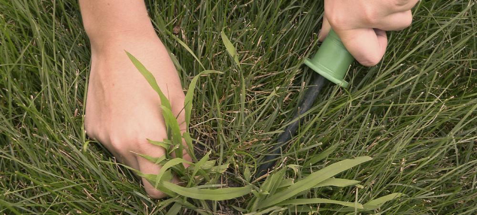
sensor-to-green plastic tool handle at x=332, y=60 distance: 42.2 cm
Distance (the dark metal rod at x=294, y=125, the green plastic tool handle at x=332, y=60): 4.9 cm
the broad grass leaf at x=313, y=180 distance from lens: 38.8 cm
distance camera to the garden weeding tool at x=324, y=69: 42.7 cm
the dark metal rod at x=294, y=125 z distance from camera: 42.8 cm
